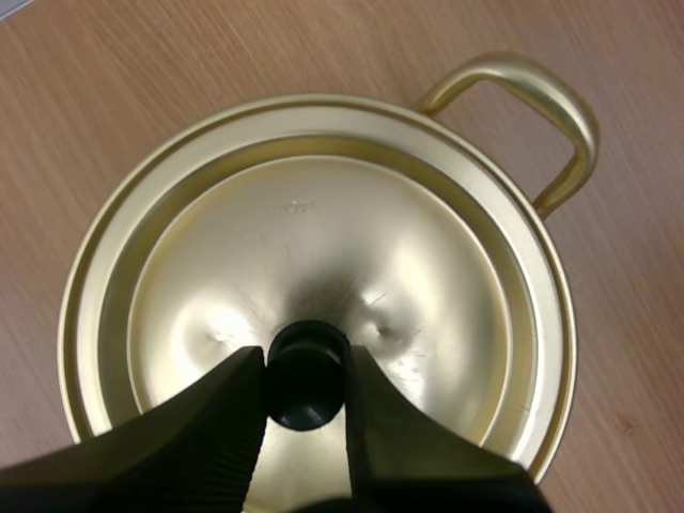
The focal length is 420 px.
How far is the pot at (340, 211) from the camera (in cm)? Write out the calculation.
Actual size ≈ 15.7 cm
Edges: (90, 230), (562, 270)
Size in the image = sqrt((562 - 90)^2 + (270 - 230)^2) = 474 px
Depth = focal length * actual size / size in the image = 420 * 15.7 / 474 = 13.9 cm
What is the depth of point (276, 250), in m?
0.141
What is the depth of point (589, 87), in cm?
19.8
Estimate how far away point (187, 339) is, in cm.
14.3
